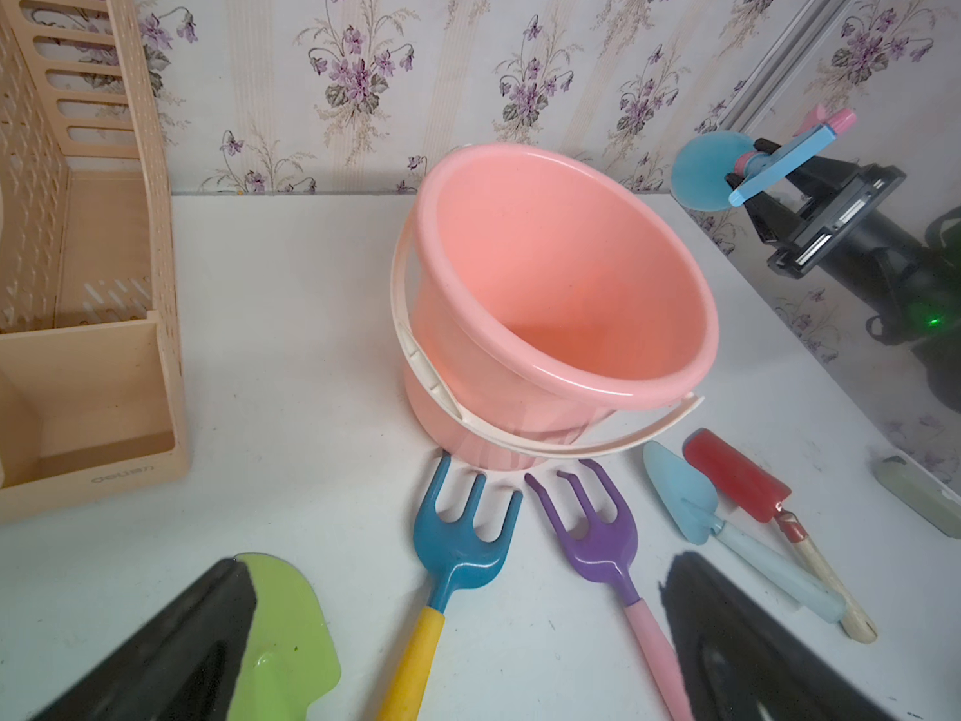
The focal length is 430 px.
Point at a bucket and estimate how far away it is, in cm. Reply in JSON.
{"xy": [566, 319], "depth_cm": 42.1}
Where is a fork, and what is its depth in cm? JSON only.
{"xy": [600, 555], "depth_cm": 34.7}
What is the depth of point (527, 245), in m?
0.391
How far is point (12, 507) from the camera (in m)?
0.247
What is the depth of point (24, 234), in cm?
30.0
